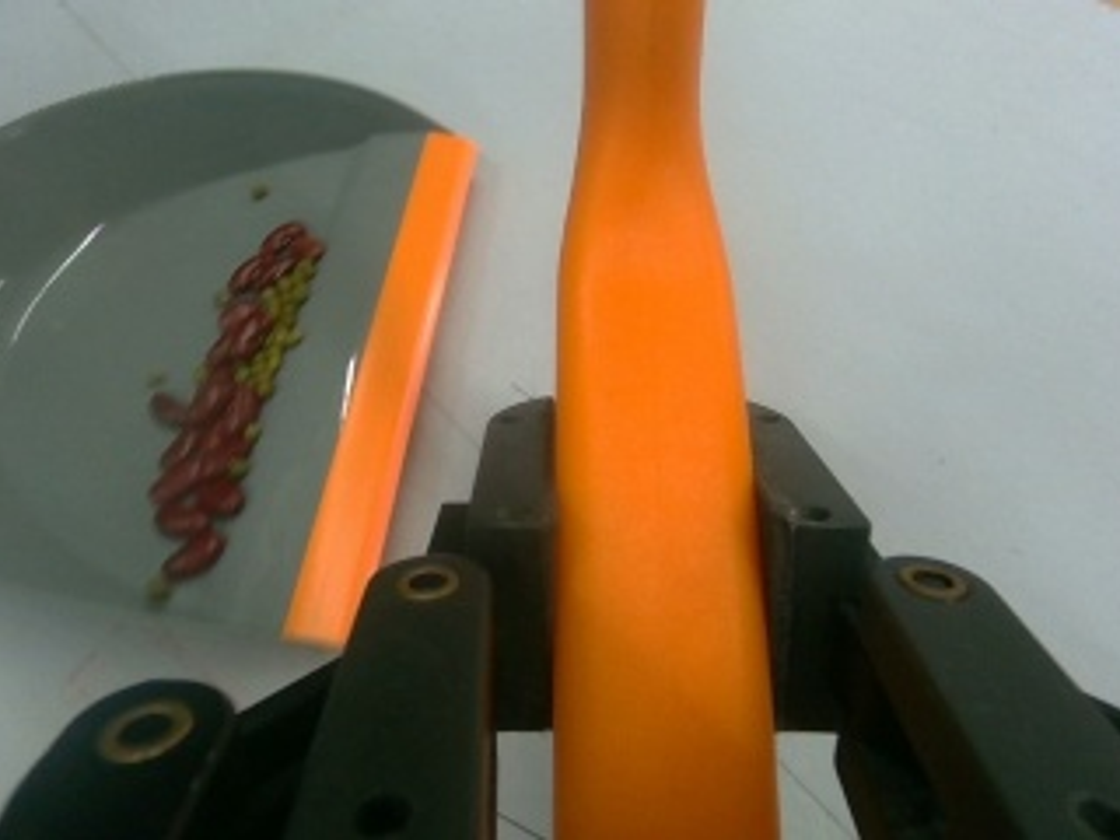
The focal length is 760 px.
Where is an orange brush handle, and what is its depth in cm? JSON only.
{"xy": [663, 726], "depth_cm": 7.3}
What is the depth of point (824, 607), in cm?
7.7
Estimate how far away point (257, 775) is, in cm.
6.1
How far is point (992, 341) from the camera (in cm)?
21.8
